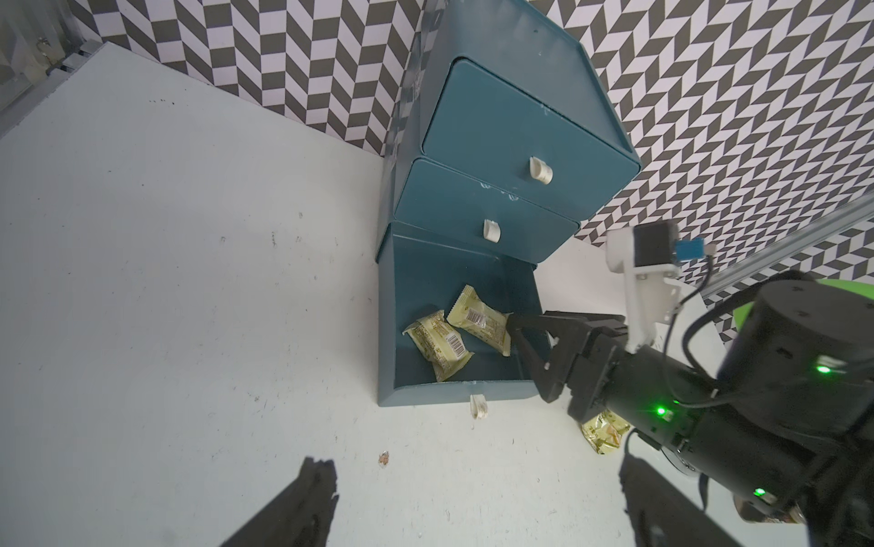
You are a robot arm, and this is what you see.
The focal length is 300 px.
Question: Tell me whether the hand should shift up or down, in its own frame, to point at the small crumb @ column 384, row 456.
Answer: down

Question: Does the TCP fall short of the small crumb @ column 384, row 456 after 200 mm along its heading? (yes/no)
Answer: no

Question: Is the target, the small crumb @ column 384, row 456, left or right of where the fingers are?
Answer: left

